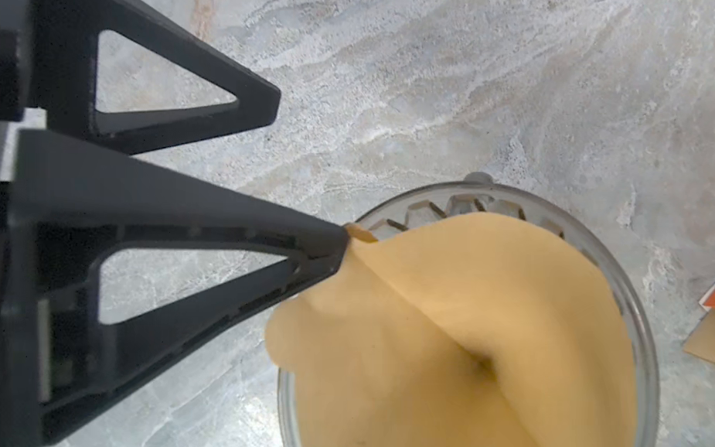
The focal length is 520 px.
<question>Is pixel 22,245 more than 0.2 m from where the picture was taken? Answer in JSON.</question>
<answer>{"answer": false}</answer>
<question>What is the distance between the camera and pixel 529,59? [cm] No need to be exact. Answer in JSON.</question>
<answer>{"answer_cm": 33}</answer>
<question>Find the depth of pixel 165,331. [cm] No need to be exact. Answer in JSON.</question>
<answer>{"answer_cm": 14}</answer>
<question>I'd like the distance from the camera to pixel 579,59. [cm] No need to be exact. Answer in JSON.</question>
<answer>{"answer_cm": 32}</answer>
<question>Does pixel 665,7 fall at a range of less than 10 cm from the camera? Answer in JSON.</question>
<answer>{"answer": false}</answer>
